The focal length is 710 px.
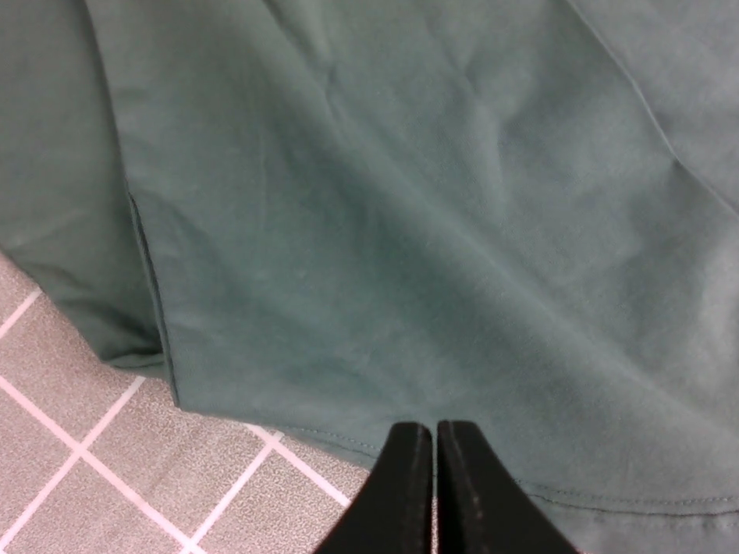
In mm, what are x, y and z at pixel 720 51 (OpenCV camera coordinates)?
(126, -81, 249)

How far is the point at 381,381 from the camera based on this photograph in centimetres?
22.7

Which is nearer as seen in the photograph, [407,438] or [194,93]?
[407,438]

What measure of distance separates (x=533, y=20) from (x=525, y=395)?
13.6cm

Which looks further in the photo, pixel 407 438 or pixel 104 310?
pixel 104 310

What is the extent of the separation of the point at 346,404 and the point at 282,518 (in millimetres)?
41

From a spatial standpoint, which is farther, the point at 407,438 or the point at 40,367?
the point at 40,367

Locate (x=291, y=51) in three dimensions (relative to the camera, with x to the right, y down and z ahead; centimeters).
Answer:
(-2.9, -8.3, 26.6)

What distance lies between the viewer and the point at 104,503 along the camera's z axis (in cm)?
23.3

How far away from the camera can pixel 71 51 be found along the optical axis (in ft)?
0.915

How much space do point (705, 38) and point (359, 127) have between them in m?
0.129

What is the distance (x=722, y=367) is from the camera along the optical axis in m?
0.224

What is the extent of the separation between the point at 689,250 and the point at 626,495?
83 mm

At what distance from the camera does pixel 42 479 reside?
23.6cm

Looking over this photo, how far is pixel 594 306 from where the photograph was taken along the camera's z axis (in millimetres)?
231

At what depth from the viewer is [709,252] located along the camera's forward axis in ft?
0.759

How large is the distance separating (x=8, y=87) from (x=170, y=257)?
0.100 metres

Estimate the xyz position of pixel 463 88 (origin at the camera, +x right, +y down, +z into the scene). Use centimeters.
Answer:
(3.4, -6.7, 25.3)

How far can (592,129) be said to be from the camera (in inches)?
9.67

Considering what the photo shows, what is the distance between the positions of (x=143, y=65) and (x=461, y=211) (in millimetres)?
131

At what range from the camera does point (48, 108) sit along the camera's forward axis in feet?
0.896
